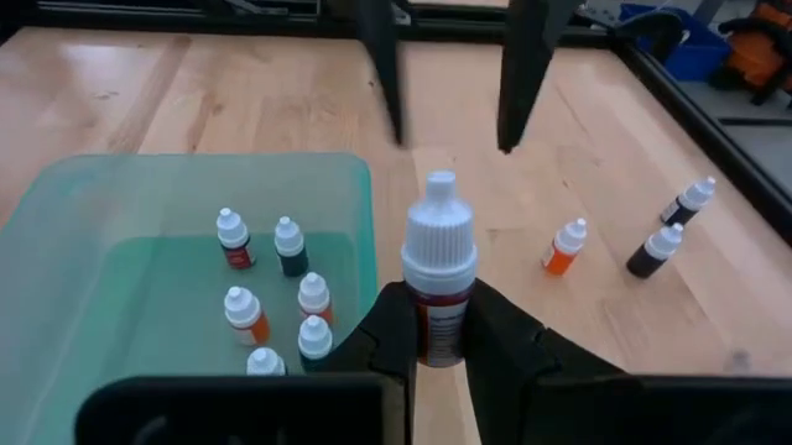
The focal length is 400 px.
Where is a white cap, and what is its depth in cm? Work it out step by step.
Location: (438, 249)
Edges: (406, 233), (472, 233)
Span in the image = 472 - 406 = 66 px
Real span: about 1.5 cm
Distance from the camera = focal length * real span / span in the image = 400 * 1.5 / 66 = 9.1 cm
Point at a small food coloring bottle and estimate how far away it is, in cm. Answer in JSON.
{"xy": [245, 315], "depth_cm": 21.2}
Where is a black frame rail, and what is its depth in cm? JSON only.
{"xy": [441, 22], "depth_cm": 50.3}
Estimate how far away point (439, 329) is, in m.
0.10
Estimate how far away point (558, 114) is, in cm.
42.6
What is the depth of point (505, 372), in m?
0.07
